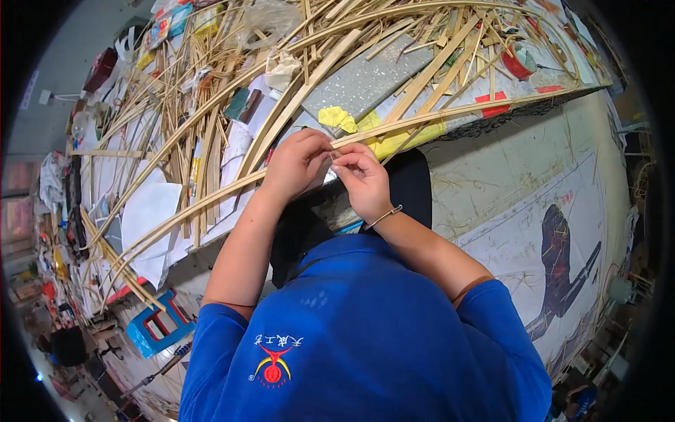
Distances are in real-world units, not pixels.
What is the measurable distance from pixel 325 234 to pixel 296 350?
45.6cm

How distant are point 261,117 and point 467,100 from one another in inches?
17.06

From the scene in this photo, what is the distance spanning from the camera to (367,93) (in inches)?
13.61

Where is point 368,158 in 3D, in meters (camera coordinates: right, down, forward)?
(0.057, -0.090, 0.310)

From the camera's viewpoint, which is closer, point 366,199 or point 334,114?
point 366,199

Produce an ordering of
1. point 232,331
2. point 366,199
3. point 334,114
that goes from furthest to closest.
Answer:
point 334,114 → point 366,199 → point 232,331

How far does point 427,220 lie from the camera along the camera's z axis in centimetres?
56.6

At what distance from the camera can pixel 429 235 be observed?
306 millimetres

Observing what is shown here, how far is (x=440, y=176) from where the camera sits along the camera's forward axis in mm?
1040

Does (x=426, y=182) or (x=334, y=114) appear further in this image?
(x=426, y=182)

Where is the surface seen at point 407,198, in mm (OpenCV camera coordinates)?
(223, -59, 596)

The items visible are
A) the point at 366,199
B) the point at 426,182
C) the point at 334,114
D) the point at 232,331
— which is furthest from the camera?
the point at 426,182

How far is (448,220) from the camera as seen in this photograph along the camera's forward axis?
3.458ft

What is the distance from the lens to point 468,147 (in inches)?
39.01

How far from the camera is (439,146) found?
101.8 centimetres

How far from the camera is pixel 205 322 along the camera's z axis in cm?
24.3

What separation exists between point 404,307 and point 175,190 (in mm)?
477

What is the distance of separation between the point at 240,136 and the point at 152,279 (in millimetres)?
448

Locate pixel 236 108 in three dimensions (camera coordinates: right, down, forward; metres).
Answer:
(-0.189, -0.223, 0.367)

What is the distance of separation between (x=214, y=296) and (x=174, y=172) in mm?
324

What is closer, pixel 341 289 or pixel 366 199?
pixel 341 289

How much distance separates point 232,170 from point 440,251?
1.287 ft

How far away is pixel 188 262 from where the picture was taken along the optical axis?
4.009 feet
